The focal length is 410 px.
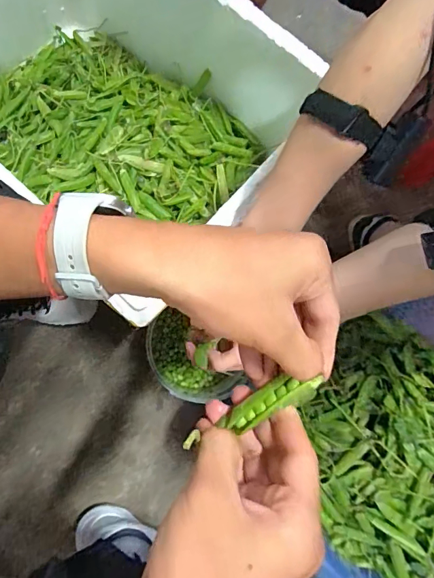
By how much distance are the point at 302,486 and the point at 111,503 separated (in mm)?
623

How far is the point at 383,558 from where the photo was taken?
2.174 feet

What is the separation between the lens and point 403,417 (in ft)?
2.213

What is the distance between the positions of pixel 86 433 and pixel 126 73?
702 mm

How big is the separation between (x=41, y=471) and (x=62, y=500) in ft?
0.200

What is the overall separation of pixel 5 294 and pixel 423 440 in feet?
1.954

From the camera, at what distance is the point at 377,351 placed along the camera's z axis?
0.720 meters

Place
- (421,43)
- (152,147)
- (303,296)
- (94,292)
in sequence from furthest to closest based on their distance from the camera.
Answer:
(152,147)
(421,43)
(303,296)
(94,292)

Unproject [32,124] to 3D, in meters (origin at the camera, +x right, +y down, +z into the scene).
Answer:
(-0.352, -0.309, 0.664)

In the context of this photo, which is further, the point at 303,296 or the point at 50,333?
the point at 50,333

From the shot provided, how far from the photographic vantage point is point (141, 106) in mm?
678

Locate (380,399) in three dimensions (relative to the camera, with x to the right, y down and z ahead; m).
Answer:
(0.221, 0.152, 0.701)

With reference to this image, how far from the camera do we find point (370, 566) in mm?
660

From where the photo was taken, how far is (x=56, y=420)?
75.5 cm

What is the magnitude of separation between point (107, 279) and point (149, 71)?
2.229 feet

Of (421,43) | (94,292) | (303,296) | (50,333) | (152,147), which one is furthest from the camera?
(50,333)

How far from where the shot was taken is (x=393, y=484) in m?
0.641

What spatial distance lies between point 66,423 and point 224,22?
743mm

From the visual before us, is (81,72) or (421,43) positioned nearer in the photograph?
(421,43)

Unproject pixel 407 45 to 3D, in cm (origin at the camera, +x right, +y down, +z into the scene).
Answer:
(14.7, -20.3, 34.8)

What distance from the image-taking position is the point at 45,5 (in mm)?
672

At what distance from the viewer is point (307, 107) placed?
0.394m
